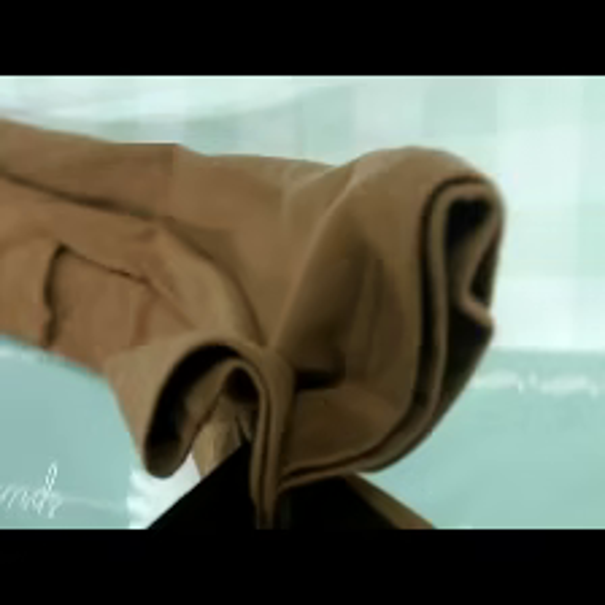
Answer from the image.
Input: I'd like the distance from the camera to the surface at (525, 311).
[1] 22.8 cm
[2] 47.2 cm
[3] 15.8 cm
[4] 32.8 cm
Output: 4
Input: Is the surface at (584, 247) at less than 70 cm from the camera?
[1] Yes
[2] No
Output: 1
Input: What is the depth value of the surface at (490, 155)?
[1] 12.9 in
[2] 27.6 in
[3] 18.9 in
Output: 1
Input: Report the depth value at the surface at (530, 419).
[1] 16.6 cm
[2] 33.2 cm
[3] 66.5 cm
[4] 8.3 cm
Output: 2
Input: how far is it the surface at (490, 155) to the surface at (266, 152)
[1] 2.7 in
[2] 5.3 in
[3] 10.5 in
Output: 2
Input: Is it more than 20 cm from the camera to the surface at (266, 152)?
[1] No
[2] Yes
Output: 2
